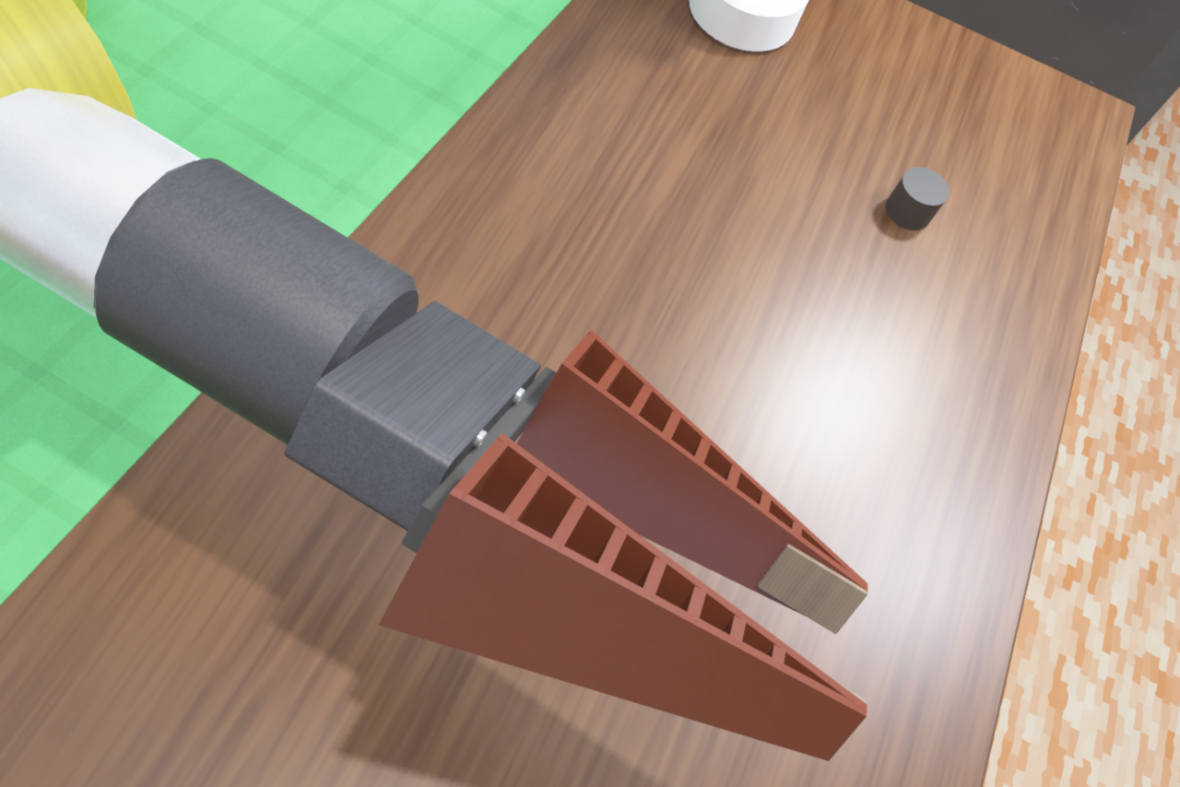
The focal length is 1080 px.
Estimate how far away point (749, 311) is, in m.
0.569
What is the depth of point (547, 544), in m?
0.243
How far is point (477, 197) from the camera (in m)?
0.572
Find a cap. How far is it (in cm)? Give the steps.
Location: (916, 198)
Endpoints: (899, 225), (934, 173)
Apparent size = √((934 - 899)² + (225 - 173)²) = 63 px
Real size ≈ 3.5 cm
Distance from the camera = focal length · real size / apparent size = 1080 · 3.5 / 63 = 60.0 cm
